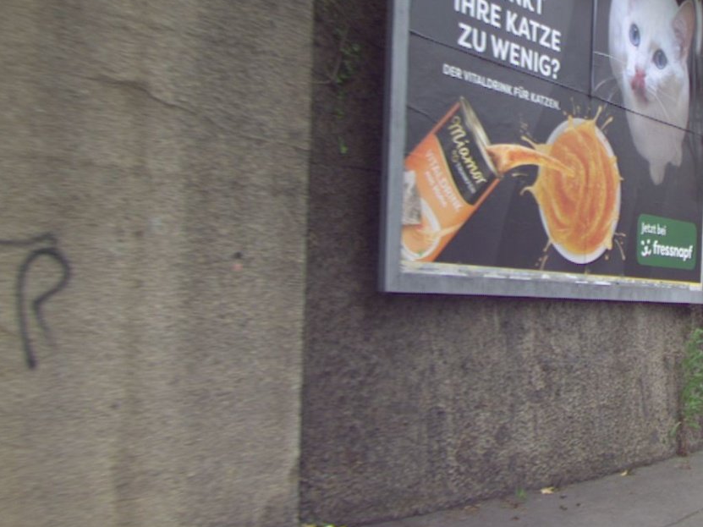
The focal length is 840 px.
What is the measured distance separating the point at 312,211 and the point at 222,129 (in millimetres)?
1079

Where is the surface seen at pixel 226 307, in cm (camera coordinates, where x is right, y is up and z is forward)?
(-52, -18, 378)

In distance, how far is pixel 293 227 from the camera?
3.98 m

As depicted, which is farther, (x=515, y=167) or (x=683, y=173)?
(x=683, y=173)

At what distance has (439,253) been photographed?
503cm

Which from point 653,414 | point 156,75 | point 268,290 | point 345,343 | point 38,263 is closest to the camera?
point 38,263

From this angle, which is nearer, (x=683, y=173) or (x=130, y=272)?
(x=130, y=272)

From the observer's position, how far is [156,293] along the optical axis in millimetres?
3653

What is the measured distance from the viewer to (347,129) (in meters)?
4.99

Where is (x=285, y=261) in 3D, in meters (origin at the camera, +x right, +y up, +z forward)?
(-0.34, 0.01, 4.67)

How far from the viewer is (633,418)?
622 cm

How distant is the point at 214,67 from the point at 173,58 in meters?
0.18

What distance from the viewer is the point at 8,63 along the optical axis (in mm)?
3372

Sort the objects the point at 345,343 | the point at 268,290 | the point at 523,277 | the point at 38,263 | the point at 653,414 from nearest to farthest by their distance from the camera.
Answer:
1. the point at 38,263
2. the point at 268,290
3. the point at 345,343
4. the point at 523,277
5. the point at 653,414

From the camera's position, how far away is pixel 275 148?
3935 millimetres

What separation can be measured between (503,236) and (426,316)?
2.44ft

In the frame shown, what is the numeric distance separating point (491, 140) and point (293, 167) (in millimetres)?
1352

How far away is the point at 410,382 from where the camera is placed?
196 inches

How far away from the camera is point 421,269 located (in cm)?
489

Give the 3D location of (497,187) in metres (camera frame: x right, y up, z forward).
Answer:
(0.93, 0.47, 5.30)

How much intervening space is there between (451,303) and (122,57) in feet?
8.03

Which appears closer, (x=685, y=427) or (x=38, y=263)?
(x=38, y=263)

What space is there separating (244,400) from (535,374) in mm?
2440
